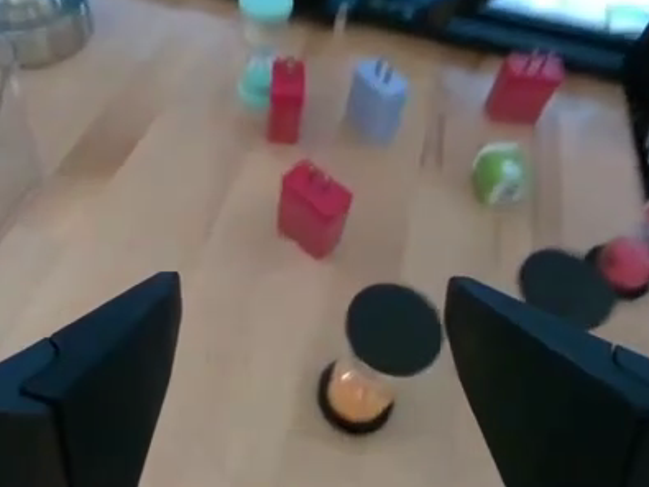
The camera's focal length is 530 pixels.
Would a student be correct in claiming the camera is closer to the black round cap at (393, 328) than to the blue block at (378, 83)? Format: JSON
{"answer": "yes"}

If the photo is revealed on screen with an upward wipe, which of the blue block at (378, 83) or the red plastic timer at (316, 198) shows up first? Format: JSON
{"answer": "the red plastic timer"}

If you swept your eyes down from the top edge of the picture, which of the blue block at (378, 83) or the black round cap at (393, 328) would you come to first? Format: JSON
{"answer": "the blue block"}

